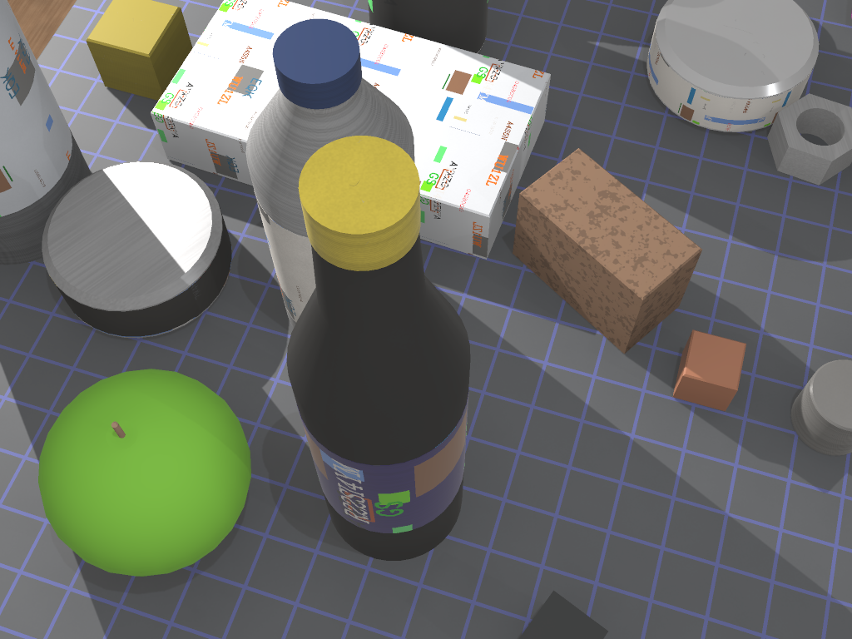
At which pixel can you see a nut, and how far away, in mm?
[817,124], 544 mm

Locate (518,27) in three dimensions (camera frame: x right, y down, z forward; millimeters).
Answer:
(53, -168, 591)

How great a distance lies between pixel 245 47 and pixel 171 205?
0.331 feet

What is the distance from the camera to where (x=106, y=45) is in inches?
21.22

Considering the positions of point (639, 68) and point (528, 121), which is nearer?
point (528, 121)

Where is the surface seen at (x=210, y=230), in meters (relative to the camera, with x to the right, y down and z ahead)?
(-0.101, -0.042, 0.484)

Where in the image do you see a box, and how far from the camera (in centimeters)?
(603, 250), 45.5 centimeters

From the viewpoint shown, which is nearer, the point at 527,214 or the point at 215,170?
the point at 527,214

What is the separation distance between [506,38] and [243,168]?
0.566 feet

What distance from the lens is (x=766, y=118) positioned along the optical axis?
0.54m

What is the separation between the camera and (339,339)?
0.30 metres

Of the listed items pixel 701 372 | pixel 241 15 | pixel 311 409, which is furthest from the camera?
pixel 241 15

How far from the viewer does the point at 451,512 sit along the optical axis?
1.399ft

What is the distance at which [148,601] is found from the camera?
0.44 metres

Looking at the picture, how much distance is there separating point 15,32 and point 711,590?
1.235ft

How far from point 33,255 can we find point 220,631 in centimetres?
21.4

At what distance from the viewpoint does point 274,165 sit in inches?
15.07

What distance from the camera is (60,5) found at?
1.45 m

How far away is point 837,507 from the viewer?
45.2 cm
